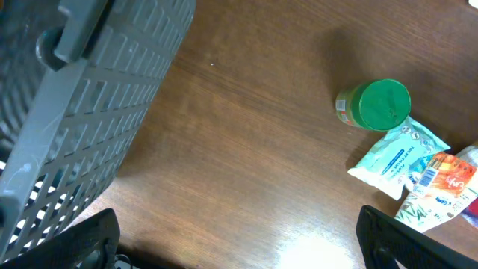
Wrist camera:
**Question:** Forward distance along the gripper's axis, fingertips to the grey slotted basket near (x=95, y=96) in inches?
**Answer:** ~3.9 in

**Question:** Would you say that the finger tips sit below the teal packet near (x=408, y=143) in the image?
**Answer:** yes

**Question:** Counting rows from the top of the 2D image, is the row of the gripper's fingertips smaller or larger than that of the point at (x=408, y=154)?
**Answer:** larger

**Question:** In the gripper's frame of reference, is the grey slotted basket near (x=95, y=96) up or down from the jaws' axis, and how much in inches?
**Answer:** 0.8 in up

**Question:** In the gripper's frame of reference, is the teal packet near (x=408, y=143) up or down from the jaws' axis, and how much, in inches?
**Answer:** 3.6 in down

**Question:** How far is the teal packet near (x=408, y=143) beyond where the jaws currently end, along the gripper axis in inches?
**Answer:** ~9.3 in

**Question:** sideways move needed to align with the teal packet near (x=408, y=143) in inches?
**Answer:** 9.6 in to the right

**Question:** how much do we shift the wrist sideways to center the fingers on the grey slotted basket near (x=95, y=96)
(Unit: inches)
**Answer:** 4.1 in to the left

